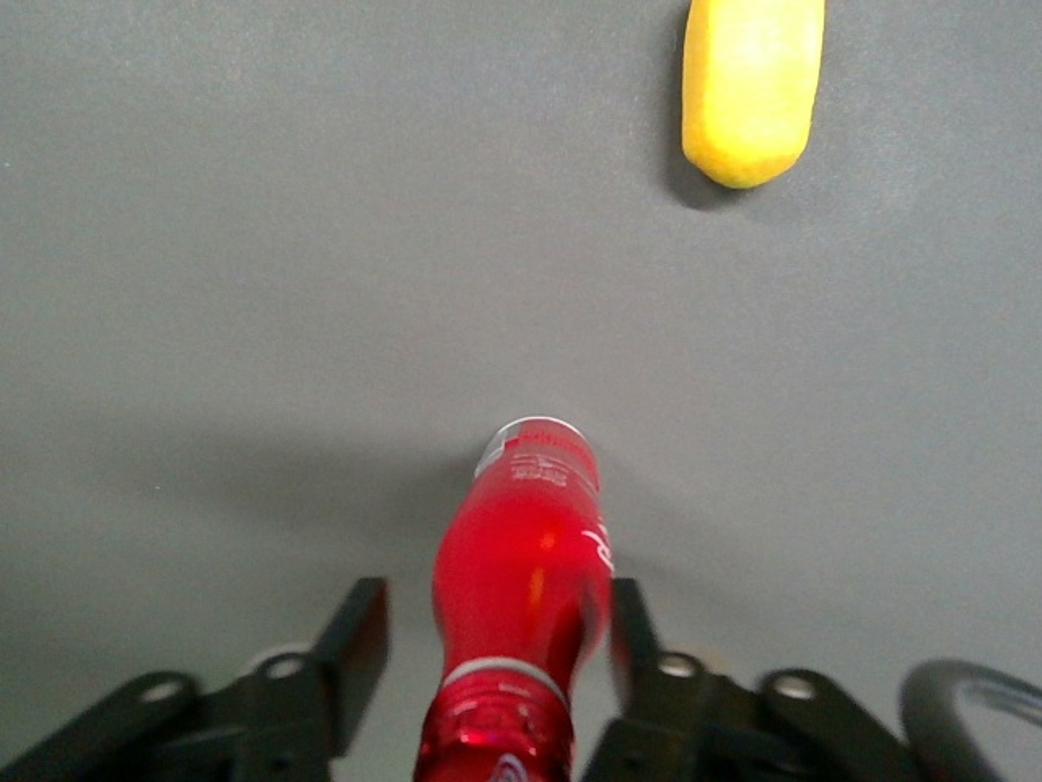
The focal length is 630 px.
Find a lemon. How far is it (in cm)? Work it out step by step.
Pixel: (749, 83)
Endpoints: (681, 95), (816, 95)
Size in pixels = 816 − 681 = 135 px
Physical size ≈ 4.7 cm
Depth = focal length × physical size / size in pixels = 630 × 4.7 / 135 = 21.9 cm
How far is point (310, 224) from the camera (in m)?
0.270
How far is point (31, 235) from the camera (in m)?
0.275
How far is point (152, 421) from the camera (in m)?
0.287
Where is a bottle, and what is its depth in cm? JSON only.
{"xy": [521, 556], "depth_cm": 15.3}
